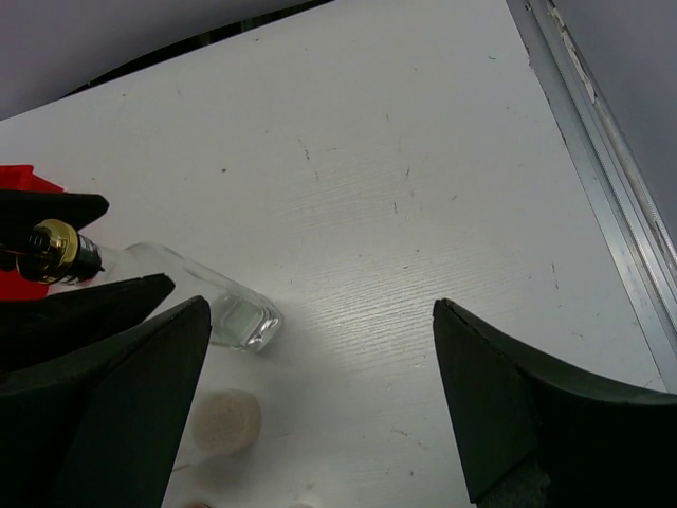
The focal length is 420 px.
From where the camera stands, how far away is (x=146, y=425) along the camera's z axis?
0.099m

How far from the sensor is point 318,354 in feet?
1.406

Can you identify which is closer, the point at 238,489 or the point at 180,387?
the point at 180,387

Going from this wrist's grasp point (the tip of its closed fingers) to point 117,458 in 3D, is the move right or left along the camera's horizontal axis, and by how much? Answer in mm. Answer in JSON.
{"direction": "left", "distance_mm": 40}

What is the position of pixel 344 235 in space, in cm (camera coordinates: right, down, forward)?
(0.6, -2.7, 46.1)

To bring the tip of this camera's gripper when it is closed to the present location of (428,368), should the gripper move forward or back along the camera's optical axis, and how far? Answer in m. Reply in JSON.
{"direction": "forward", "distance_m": 0.249}

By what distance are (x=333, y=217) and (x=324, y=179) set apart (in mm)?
51

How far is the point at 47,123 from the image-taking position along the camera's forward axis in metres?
0.640

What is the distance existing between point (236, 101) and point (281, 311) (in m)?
0.300

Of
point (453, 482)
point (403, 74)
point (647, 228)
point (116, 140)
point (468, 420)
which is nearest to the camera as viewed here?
point (468, 420)

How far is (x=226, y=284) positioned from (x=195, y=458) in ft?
0.677

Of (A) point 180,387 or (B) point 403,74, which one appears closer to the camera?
(A) point 180,387

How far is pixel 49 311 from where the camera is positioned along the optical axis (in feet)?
0.629

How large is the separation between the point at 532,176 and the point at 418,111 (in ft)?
0.489

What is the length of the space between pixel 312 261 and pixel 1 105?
2.017 feet

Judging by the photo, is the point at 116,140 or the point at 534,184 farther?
the point at 116,140

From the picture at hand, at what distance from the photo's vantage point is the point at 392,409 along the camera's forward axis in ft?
1.297

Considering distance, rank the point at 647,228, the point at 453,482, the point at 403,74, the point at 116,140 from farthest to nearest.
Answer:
the point at 116,140 → the point at 403,74 → the point at 647,228 → the point at 453,482

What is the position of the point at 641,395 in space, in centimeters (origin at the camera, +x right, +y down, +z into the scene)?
(4.9, 2.2, 6.7)

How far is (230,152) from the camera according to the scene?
0.534m

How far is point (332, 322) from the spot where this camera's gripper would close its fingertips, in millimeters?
290

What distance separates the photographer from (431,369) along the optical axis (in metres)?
0.397

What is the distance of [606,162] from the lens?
43.2 cm

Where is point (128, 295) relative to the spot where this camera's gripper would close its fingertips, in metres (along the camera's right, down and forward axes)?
(-0.109, 0.003, 0.076)

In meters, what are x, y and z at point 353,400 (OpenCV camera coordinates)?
(0.015, 0.138, 0.407)

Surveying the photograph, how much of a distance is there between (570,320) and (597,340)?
0.088 feet

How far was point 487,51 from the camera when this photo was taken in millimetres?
484
